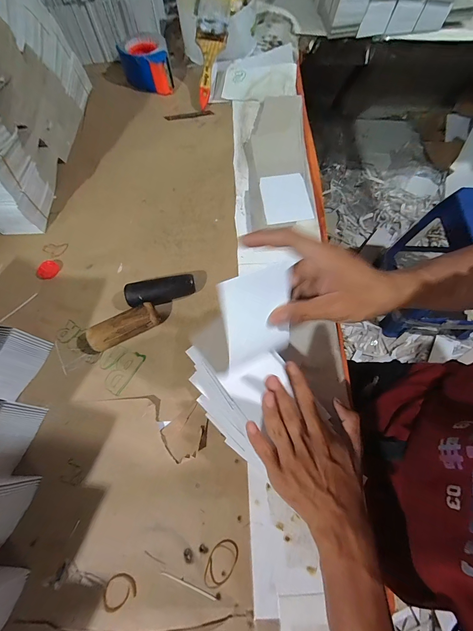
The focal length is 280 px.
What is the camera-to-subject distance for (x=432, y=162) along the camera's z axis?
1593 millimetres

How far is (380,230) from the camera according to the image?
1.40m

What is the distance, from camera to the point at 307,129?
0.61 metres

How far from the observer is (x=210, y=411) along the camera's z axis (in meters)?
0.37

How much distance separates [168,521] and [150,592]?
6.8 cm

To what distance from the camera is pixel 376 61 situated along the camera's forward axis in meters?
0.92

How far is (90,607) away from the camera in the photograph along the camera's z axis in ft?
0.98

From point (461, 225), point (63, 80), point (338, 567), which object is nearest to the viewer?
point (338, 567)

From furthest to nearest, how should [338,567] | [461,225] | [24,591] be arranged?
1. [461,225]
2. [24,591]
3. [338,567]

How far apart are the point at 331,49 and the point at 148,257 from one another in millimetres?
883

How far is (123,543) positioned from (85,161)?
0.68 metres

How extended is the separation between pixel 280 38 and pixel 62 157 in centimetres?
59.3

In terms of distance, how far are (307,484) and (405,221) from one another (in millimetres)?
1548

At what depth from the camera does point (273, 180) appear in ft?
1.66

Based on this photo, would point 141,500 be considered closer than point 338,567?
No

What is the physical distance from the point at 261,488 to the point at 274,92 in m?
0.75

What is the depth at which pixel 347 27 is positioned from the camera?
0.81 m

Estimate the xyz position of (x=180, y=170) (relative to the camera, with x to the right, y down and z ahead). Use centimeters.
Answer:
(-10.8, -28.0, 56.9)

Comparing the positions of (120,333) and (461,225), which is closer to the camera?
(120,333)

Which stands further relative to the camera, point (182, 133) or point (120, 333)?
point (182, 133)

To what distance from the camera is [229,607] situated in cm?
29.5

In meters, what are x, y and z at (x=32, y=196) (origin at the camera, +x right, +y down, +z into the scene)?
(-0.356, -0.206, 0.508)

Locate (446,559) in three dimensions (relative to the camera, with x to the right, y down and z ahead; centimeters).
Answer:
(19.9, 23.2, 25.9)
